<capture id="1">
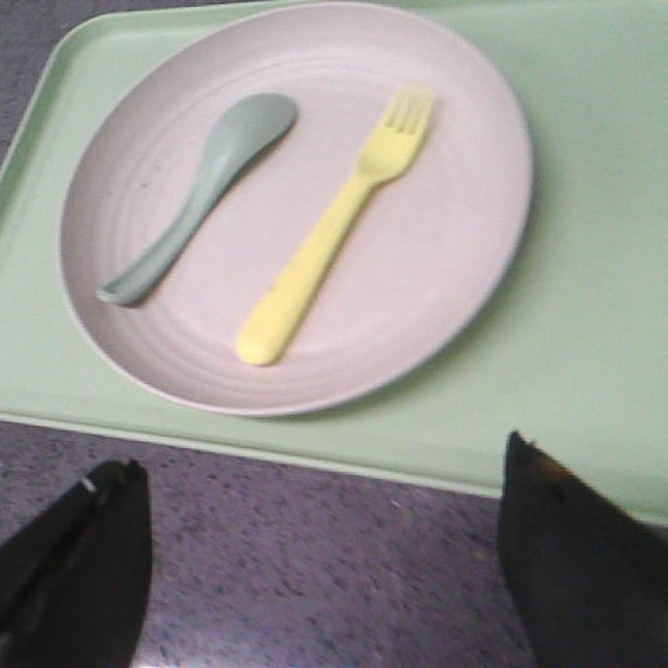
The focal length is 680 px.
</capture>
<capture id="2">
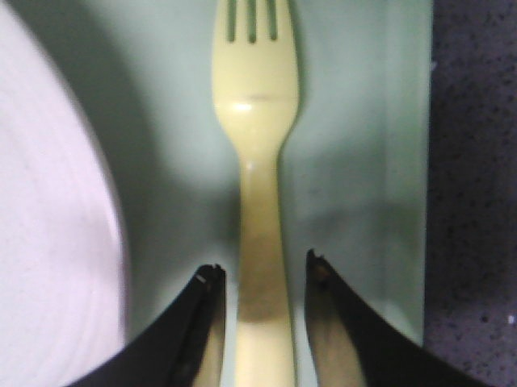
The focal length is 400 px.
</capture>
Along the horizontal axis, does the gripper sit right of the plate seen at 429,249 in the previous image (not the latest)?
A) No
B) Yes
A)
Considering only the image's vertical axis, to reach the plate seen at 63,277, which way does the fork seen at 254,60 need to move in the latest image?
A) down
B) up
A)
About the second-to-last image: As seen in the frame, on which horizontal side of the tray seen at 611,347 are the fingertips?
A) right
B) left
B)
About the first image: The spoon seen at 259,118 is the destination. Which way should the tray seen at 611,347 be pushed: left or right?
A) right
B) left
B)
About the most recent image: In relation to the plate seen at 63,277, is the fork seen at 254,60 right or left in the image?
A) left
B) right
B)
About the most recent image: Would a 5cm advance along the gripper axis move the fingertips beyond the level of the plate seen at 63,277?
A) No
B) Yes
B)
